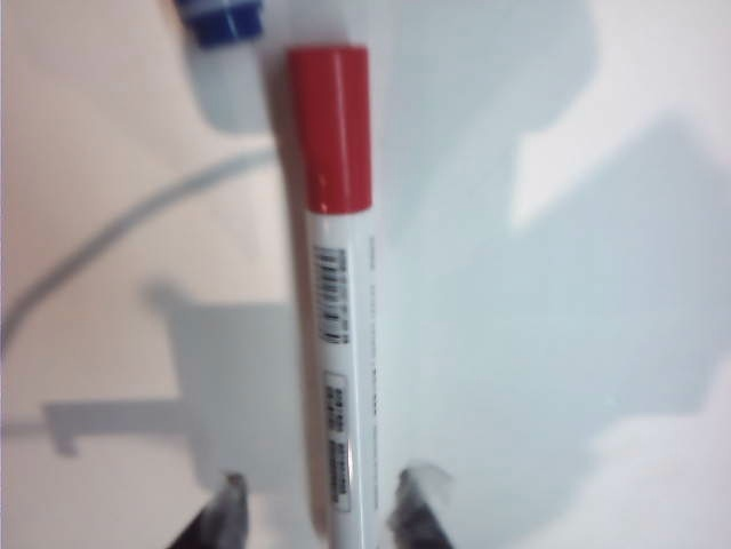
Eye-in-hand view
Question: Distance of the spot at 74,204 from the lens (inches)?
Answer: 4.6 in

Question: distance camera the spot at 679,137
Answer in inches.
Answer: 4.6 in

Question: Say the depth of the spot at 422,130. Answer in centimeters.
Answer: 11.3 cm

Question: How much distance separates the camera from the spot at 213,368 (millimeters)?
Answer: 139 mm

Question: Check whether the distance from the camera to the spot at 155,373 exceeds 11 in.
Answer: no

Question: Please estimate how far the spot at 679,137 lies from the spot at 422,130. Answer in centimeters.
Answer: 5.8 cm

